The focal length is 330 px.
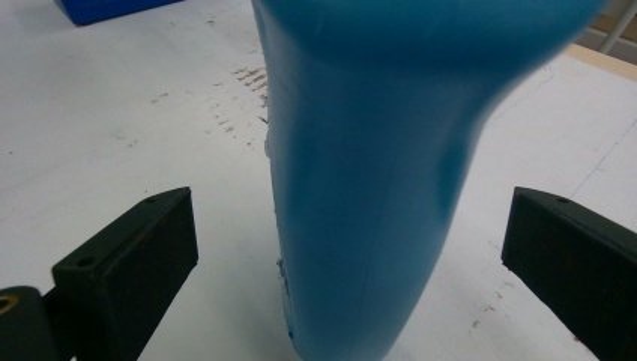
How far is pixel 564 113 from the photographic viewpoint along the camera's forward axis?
10.28 inches

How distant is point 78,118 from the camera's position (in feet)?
0.82

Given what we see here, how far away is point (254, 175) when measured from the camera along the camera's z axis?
0.21 m

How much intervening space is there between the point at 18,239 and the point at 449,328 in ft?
0.76

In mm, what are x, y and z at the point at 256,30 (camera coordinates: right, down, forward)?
(-67, -162, 353)

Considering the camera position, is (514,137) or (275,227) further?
(514,137)

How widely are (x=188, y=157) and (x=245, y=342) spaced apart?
0.426 ft

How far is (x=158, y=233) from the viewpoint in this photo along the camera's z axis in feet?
0.24

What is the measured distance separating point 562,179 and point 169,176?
25.7 cm

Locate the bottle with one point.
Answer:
[361, 187]

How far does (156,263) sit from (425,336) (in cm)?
12.4

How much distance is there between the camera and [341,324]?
9.6 centimetres

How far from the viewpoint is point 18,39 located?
0.34 m

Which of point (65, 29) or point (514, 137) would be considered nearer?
point (514, 137)

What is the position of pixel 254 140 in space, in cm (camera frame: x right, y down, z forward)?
(-4.6, -2.8, 23.5)

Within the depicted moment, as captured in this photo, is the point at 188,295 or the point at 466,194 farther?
the point at 466,194

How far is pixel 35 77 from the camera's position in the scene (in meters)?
0.29

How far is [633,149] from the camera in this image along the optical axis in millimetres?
233
